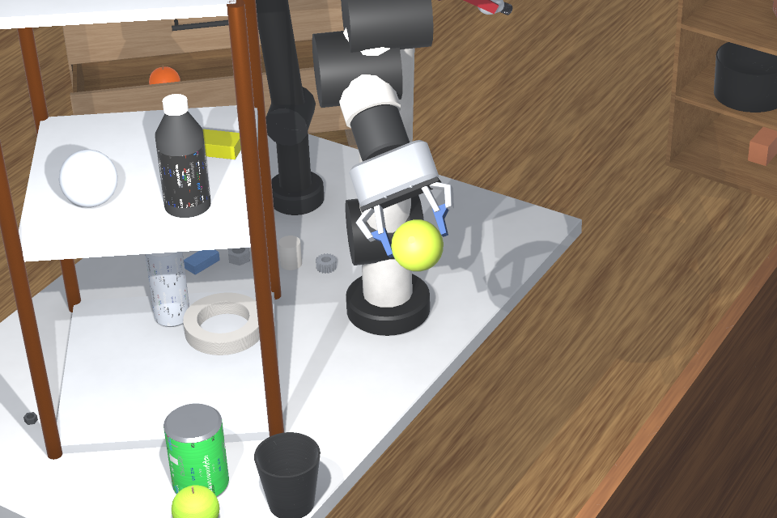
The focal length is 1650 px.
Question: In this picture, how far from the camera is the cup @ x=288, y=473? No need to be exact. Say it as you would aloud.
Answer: Seven feet.

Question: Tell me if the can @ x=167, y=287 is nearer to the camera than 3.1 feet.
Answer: No.

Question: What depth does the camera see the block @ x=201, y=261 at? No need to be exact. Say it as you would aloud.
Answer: Eight feet.

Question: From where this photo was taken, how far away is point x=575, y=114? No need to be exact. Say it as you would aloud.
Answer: Thirteen feet.

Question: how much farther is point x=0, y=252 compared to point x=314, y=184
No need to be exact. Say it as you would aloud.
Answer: Three feet.

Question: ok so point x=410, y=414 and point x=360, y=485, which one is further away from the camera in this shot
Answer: Point x=360, y=485.

